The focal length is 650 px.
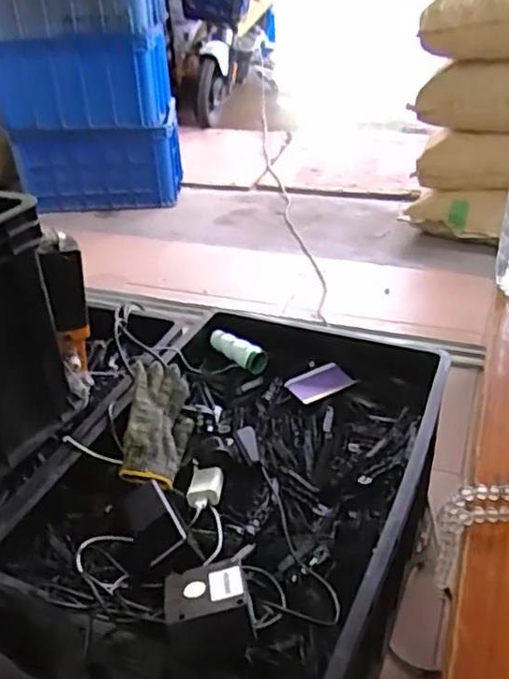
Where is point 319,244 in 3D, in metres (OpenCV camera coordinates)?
(0.208, -0.309, 2.115)

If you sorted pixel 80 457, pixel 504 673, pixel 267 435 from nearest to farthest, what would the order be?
pixel 504 673 → pixel 80 457 → pixel 267 435

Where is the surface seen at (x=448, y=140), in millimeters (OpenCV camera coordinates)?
(577, -594, 1954)

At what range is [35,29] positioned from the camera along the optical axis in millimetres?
2111

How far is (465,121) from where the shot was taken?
6.220 feet

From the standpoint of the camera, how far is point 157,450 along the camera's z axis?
84.9 cm

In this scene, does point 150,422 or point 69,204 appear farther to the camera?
point 69,204

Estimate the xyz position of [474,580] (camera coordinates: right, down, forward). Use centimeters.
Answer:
(10.9, 12.0, 33.0)

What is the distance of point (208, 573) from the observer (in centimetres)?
62.9

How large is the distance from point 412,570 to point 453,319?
33.01 inches

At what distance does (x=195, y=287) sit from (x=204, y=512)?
109.1 centimetres

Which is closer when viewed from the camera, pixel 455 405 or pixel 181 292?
pixel 455 405

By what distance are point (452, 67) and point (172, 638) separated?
1.674 meters

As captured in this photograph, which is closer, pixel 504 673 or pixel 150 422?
pixel 504 673

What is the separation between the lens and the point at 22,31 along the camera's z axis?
2.106 metres

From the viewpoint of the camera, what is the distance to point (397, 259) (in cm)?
196.9

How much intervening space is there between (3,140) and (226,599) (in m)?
2.352

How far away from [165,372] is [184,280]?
95.7 cm

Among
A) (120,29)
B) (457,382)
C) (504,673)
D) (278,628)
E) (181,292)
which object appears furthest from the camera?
(120,29)

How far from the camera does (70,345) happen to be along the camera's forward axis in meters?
0.962

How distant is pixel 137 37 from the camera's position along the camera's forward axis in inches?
84.06

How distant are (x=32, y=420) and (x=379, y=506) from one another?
455 millimetres

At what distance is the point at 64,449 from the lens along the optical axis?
33.49 inches
